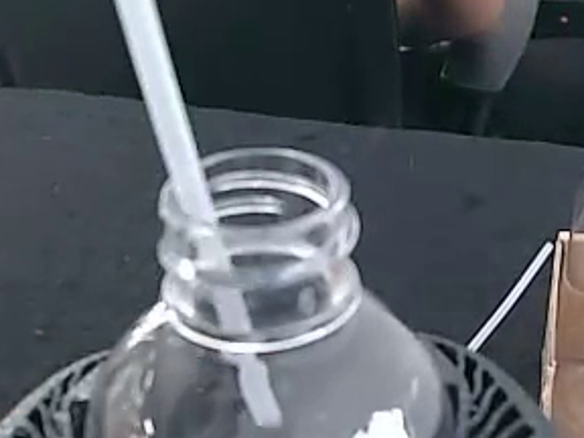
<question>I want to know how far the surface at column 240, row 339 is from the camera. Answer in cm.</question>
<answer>It's 9.8 cm away.</answer>
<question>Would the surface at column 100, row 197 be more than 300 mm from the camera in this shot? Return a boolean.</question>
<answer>true</answer>
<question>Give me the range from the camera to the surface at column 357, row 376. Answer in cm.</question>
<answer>10.3 cm, roughly.</answer>
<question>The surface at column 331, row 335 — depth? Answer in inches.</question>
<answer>I'd say 4.0 in.</answer>
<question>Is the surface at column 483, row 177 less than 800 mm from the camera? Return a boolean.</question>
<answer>true</answer>
